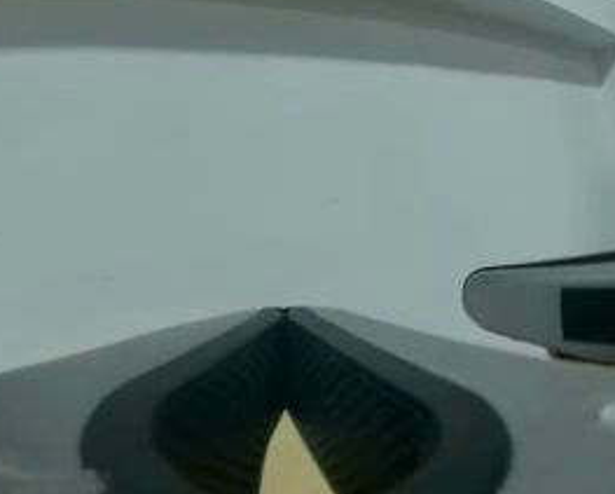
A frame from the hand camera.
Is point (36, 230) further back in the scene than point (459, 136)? Nope
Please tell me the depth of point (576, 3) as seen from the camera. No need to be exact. 0.72 metres
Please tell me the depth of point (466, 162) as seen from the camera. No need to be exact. 0.73 metres
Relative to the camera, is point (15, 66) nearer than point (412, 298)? Yep
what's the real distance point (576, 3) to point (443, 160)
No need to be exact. 0.68 metres
